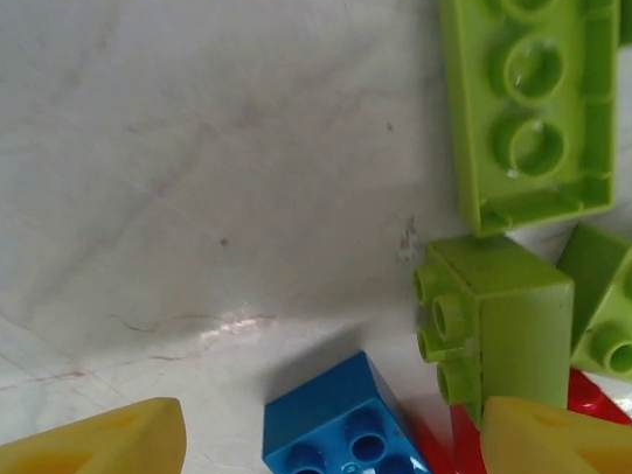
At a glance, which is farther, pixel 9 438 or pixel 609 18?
pixel 9 438

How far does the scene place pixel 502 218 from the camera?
0.322 ft

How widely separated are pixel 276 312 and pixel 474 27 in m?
0.077

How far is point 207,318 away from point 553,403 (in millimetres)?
80

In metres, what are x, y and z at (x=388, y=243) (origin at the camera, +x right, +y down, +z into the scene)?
(0.018, 0.002, 0.111)

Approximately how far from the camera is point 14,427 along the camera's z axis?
0.390ft

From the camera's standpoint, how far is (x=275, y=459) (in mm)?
105

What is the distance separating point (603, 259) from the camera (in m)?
0.101

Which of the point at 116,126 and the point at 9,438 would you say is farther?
the point at 9,438

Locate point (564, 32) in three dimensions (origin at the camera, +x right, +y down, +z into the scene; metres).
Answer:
(0.049, -0.040, 0.089)

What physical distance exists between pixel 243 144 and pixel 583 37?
0.072 meters

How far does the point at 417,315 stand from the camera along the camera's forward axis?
11.8 cm

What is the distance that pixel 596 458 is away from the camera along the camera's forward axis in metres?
0.068

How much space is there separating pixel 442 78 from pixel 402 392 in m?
0.082

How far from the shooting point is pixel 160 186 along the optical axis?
10.3 centimetres

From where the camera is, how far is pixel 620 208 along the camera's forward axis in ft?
0.371

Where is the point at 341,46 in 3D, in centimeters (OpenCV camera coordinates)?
(0.5, -4.0, 9.7)

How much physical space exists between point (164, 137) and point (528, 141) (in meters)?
0.078

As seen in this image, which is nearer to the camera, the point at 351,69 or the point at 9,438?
the point at 351,69

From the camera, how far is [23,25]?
9.2cm

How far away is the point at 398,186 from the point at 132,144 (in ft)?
0.197
